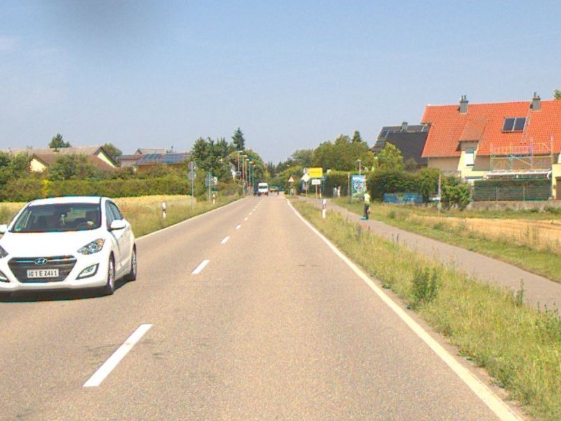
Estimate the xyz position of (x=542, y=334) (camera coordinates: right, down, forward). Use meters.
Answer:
(2.56, 1.15, 10.95)

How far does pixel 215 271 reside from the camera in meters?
21.2

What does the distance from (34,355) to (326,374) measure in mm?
2959

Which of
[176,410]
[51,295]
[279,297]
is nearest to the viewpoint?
[176,410]

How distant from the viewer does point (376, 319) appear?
43.8 feet

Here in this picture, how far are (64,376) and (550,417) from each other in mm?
4057

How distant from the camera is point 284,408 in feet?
26.0

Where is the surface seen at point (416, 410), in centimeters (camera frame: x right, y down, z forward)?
(94, 133, 781)

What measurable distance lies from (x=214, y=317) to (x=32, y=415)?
6.02 metres

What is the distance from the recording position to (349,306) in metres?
14.9

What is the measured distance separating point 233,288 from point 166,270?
452 cm

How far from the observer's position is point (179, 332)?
39.6 ft

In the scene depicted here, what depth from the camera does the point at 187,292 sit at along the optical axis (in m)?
16.8

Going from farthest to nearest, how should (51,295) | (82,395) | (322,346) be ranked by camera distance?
1. (51,295)
2. (322,346)
3. (82,395)

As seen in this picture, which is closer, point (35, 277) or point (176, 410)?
point (176, 410)

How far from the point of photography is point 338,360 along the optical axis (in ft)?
33.5

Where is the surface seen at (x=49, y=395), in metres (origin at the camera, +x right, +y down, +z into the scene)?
(-1.73, 1.32, 8.45)

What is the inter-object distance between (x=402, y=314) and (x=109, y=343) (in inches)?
158

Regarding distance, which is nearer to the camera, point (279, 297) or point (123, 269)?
point (279, 297)

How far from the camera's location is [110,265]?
17248mm

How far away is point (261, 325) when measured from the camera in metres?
12.8

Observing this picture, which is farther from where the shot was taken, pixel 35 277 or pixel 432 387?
pixel 35 277

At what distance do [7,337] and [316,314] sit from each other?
3866mm
